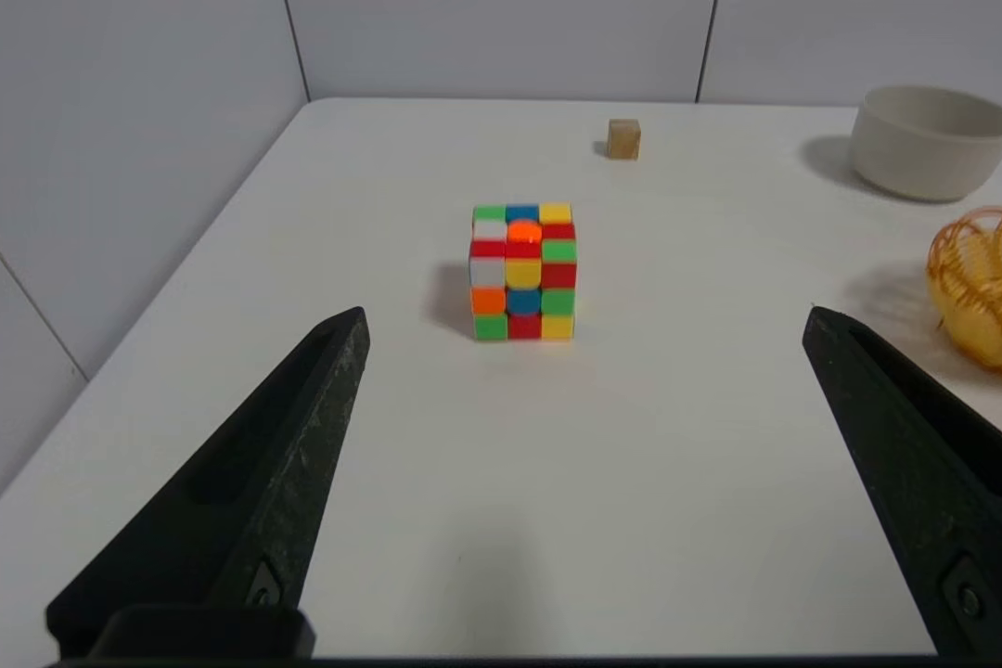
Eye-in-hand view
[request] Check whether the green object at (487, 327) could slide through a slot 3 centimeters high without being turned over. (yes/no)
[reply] yes
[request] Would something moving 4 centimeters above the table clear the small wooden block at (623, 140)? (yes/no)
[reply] yes
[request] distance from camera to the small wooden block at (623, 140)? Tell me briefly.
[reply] Close to 50.2 centimeters.
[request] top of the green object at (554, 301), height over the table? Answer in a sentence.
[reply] Its top is 3.4 centimeters up.
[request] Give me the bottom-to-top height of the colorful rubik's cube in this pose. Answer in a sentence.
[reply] Its top is 5.8 centimeters up.
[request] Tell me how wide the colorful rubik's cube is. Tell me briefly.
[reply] Maybe 5.4 centimeters.
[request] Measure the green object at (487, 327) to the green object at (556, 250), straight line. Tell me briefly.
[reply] Just about 5.9 centimeters.
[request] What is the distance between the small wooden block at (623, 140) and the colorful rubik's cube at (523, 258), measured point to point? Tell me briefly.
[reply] Approximately 24.8 centimeters.
